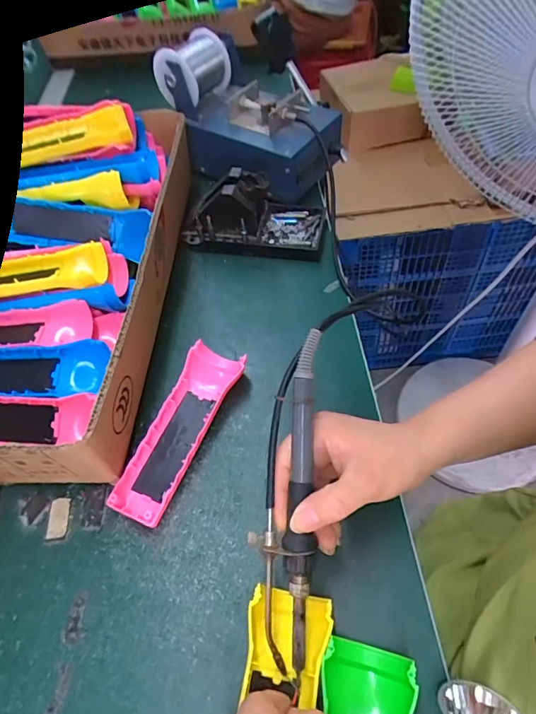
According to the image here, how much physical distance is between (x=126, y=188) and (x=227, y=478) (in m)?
0.299

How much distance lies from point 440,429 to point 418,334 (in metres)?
0.898

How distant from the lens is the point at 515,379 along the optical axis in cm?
29.9

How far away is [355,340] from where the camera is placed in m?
0.397

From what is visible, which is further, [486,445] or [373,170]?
[373,170]

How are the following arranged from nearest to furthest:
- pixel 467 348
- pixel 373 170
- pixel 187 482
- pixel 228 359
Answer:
pixel 187 482, pixel 228 359, pixel 373 170, pixel 467 348

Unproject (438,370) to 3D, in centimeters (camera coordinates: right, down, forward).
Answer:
(48.8, 3.9, 122.3)

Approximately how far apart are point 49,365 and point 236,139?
332 mm

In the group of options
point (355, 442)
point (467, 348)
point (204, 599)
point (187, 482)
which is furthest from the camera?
point (467, 348)

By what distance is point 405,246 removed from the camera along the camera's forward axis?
0.889 m

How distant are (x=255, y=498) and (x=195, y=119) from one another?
0.454m

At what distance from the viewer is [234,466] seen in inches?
13.60

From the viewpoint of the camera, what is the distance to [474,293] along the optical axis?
1003 millimetres

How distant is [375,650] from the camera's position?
0.866 ft

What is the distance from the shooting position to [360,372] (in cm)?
39.2

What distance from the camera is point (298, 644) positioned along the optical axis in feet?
0.828

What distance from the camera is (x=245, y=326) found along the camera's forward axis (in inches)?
16.99

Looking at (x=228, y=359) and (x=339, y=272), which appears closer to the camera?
(x=228, y=359)

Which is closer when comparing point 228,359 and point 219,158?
point 228,359

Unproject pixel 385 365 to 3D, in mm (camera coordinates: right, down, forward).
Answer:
(341, 26, 1242)

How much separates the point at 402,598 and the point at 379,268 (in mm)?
755

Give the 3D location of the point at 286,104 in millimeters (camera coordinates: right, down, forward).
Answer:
(22, -294, 500)

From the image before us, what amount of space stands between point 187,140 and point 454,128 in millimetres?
319
